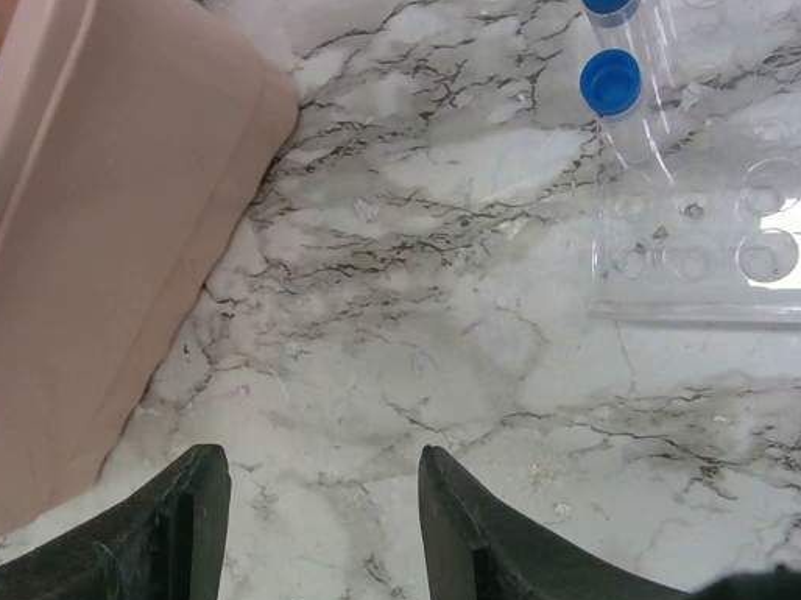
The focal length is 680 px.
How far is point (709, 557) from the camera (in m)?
0.229
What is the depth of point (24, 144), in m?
0.164
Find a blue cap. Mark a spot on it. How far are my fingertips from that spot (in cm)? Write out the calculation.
Where the fingertips would meet: at (321, 461), depth ≈ 14.9 cm
Blue cap: at (610, 75), depth ≈ 15.3 cm
Ahead = object depth - fingertip depth = 15.3 - 14.9 = 0.4 cm
Right of the fingertips ≈ 6.6 cm
Down from the fingertips ≈ -8.7 cm
Total distance = √(ahead² + right² + down²) = √(0.4² + 6.6² + (-8.7)²) = 10.9 cm
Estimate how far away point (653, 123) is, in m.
0.224
